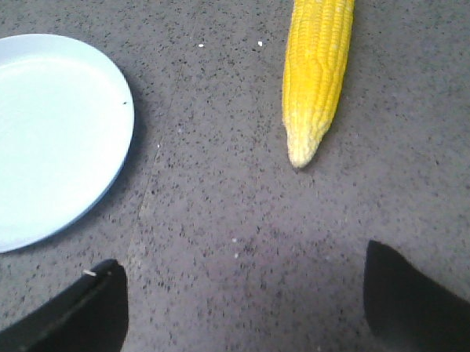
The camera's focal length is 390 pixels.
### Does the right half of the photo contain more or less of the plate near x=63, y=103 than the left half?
Less

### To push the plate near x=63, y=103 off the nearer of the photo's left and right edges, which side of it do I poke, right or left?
Right

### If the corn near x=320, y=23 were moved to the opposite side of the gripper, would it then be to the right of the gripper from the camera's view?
No

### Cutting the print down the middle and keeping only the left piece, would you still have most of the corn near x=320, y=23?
No

